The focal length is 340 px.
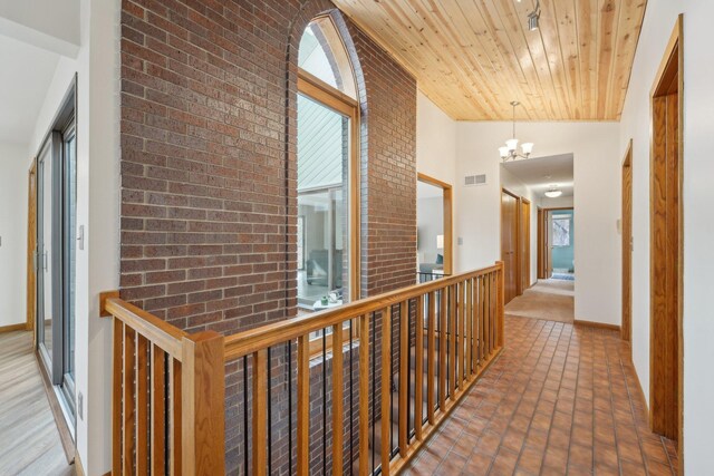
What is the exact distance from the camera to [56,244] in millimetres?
2479

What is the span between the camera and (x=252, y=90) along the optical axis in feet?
6.97

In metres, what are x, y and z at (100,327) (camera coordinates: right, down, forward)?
(-1.15, 0.40, 1.51)

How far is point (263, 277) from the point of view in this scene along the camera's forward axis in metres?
2.19

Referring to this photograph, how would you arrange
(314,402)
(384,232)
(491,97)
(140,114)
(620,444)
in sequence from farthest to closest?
(491,97) > (384,232) > (314,402) > (620,444) > (140,114)

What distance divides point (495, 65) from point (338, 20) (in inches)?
63.6

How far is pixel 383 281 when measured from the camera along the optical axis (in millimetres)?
3445

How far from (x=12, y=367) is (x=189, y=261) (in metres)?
2.77

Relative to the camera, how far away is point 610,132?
14.4 ft

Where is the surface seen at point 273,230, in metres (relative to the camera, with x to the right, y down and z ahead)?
(-0.56, -0.05, 2.25)

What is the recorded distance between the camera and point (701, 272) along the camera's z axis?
1.22 metres

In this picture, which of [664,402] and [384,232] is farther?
[384,232]

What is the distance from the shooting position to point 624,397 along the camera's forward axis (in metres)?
2.51

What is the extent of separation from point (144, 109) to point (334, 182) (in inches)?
68.2

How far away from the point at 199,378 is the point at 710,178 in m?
1.72

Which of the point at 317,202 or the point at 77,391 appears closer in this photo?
the point at 77,391

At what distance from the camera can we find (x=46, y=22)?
1.55m

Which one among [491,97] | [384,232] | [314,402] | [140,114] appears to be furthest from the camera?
[491,97]

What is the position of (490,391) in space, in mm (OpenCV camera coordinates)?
(1033, 1192, 2604)

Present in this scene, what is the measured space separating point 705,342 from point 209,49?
260cm

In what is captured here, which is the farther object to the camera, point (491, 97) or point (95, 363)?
point (491, 97)

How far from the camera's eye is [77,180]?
5.49 ft

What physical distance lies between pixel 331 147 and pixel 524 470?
2.73m
